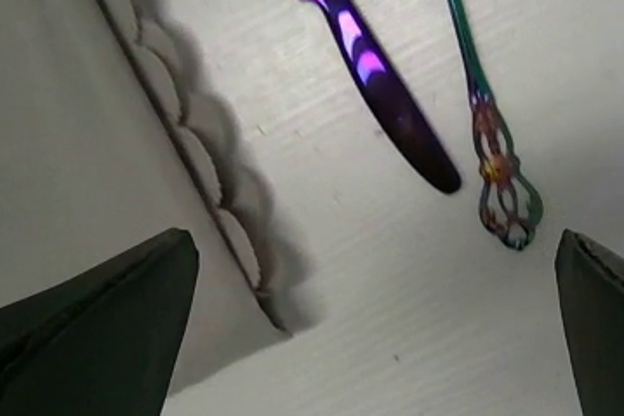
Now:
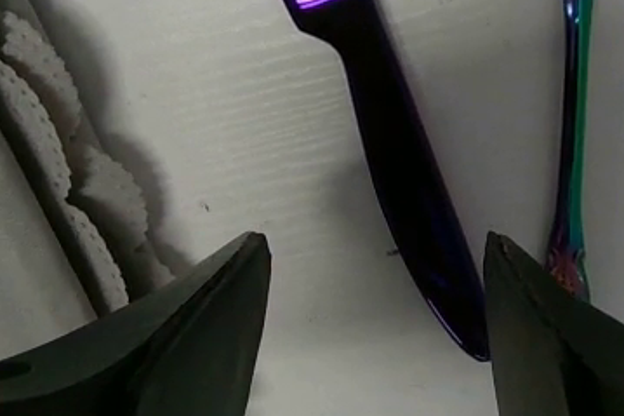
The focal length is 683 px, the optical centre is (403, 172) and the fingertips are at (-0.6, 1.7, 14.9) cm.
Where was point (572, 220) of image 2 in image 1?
[476, 70]
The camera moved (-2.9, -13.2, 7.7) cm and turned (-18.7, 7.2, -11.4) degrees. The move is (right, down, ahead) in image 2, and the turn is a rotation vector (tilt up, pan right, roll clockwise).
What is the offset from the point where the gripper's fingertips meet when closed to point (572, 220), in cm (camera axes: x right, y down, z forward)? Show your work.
Match in image 1: (476, 70)
Lens distortion: small
With the camera's turn undone = (476, 70) rotated by (18.7, -7.2, 11.4) degrees = (437, -166)
Shift in y = -166 - 220 = -386 px
Pixels from centre = -166 - 172 = -338 px
Depth = (focal length * move down - pixels from centre * move ahead) / shift = (683 * (-13.2) - (-338) * 7.7) / (-386) = (-9015.6 - (-2602.6)) / (-386) = -6413 / (-386) = 16.6 cm
Right of the camera = (x - centre x) * depth / focal length = (572 - 403) * 16.6 / 683 = 4.1 cm
Down from the camera = (y - centre y) * depth / focal length = (220 - 172) * 16.6 / 683 = 1.2 cm
From the fingertips = (right, down, depth) - fingertips = (4.1, 1.2, 16.6) - (-0.6, 1.7, 14.9) = (4.7, -0.5, 1.7) cm
Would closing now pinch that exact spot? maybe
